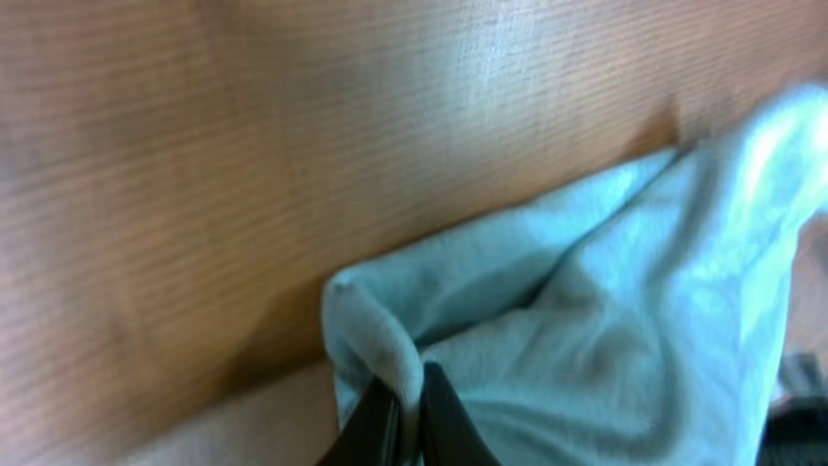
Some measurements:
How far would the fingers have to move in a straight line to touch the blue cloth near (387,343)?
~0.5 inches
